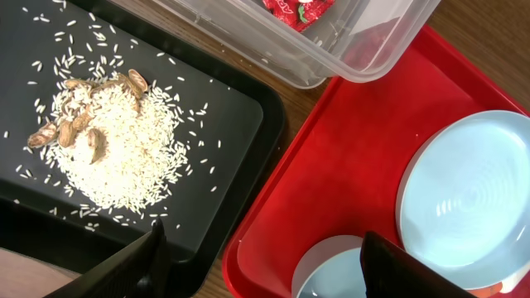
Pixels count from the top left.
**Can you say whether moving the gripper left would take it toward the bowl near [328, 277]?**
No.

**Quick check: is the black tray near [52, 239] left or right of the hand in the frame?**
Left.

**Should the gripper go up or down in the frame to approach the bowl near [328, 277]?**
Down.

